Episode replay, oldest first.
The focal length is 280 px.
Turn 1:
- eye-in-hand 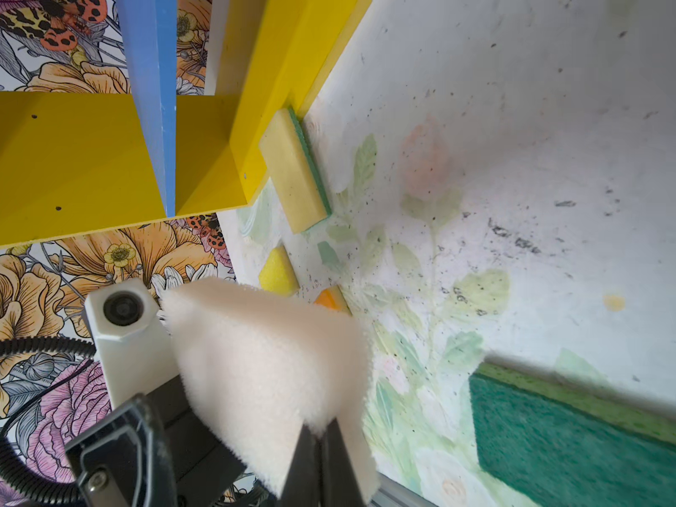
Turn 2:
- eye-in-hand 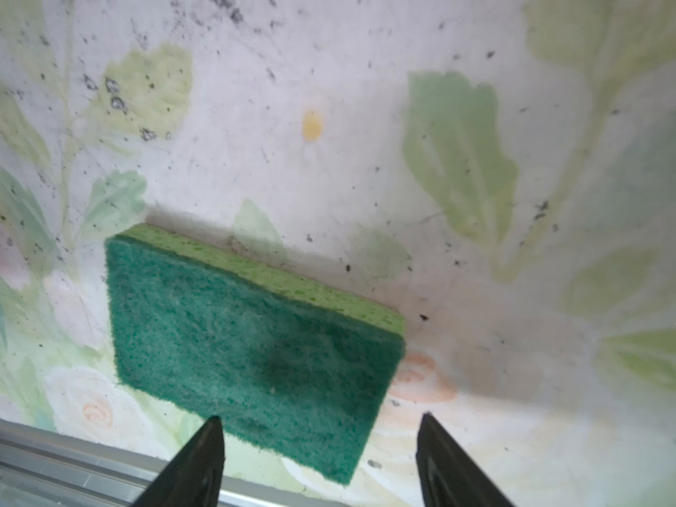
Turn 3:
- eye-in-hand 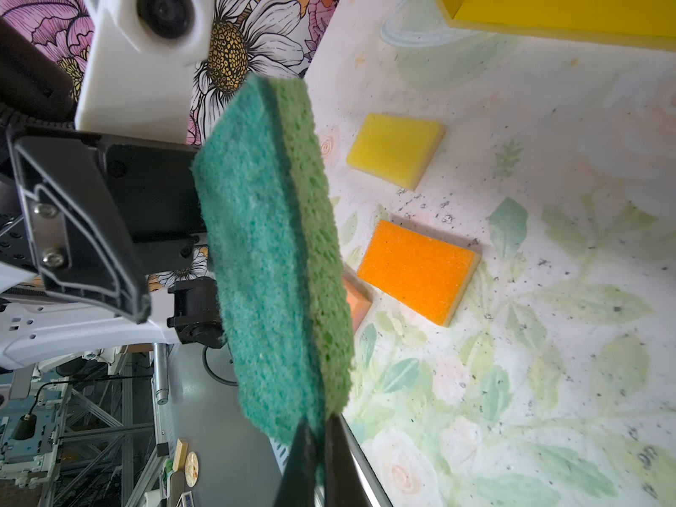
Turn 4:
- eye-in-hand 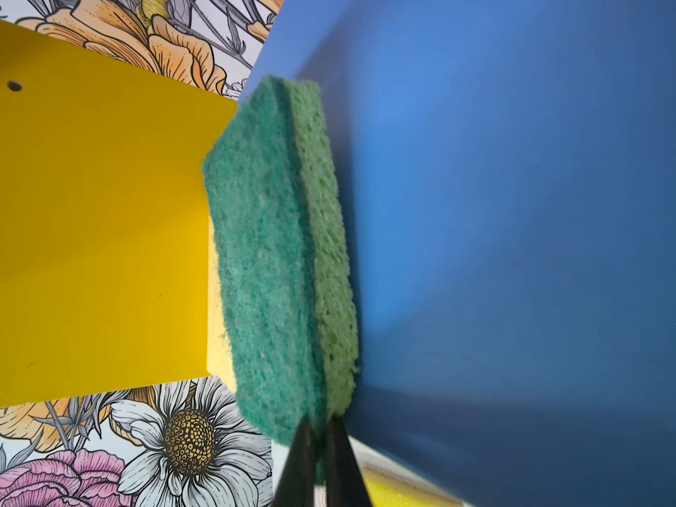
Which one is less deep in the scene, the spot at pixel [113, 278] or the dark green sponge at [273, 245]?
dark green sponge at [273, 245]
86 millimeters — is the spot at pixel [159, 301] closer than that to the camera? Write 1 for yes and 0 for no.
0
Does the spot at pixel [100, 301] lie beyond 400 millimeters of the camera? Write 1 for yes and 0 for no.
0
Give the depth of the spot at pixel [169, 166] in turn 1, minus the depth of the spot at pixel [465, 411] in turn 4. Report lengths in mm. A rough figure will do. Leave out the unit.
250
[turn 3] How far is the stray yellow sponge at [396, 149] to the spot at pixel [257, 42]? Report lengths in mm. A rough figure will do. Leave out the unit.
402
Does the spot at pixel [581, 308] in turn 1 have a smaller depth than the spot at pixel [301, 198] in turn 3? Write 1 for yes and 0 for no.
0
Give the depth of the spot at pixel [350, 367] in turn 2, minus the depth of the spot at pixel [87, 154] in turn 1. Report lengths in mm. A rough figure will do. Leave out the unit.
-305
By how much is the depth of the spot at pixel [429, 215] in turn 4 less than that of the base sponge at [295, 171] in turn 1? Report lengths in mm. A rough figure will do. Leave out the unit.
237
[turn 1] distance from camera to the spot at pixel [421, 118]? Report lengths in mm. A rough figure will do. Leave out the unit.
204
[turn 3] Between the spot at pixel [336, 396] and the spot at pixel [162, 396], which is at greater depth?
spot at pixel [162, 396]
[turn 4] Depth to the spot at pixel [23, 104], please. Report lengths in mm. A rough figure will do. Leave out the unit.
156
